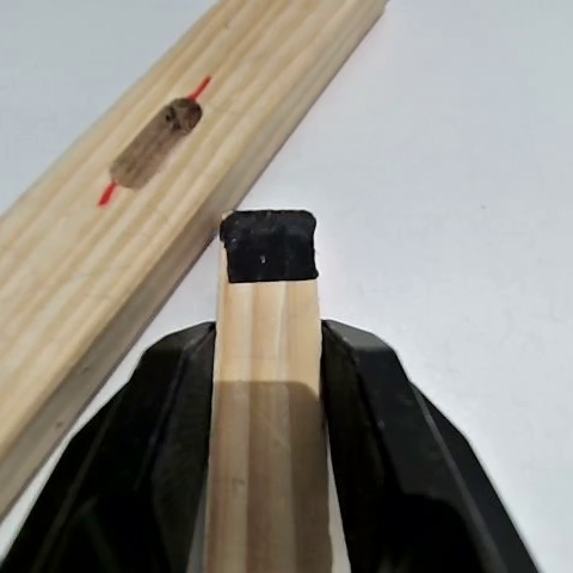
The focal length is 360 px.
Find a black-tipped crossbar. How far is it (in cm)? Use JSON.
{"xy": [266, 322], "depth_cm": 9.1}
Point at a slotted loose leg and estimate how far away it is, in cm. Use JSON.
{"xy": [116, 203], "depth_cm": 9.5}
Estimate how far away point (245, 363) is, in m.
0.087
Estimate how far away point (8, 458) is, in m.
0.077
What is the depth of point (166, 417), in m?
0.062
